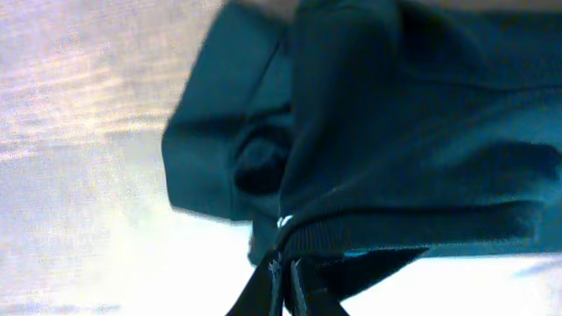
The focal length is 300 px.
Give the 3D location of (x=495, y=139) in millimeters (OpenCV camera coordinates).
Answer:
(162, -14, 217)

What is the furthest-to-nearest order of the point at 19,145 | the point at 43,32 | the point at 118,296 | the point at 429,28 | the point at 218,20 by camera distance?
the point at 118,296 > the point at 19,145 > the point at 43,32 > the point at 218,20 > the point at 429,28

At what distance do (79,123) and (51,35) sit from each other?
3.09 inches

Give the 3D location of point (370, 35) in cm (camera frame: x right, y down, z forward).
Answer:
(6.5, -8.9, 21.3)

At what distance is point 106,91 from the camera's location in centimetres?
27.0

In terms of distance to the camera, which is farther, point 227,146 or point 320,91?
point 227,146

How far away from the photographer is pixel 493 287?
0.930 feet

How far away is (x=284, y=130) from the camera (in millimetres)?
234

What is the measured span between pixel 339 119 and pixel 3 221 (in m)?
0.38

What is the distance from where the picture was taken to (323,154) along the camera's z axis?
0.22 metres

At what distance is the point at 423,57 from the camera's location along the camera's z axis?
0.22 meters

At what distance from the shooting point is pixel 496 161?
0.717 feet

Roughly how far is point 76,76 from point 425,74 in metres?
0.30

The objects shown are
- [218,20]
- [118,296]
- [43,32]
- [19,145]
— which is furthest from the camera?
[118,296]

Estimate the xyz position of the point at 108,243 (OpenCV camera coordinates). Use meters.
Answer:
(-0.188, 0.093, 0.321)

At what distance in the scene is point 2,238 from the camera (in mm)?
333

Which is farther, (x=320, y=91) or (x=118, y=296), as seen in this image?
(x=118, y=296)

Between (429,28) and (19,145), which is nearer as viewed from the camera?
(429,28)

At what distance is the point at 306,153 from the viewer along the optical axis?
22.1cm

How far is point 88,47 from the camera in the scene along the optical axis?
0.26m

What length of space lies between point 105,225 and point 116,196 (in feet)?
0.13

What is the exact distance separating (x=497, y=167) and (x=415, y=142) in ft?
0.22

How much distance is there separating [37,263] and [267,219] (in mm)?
292
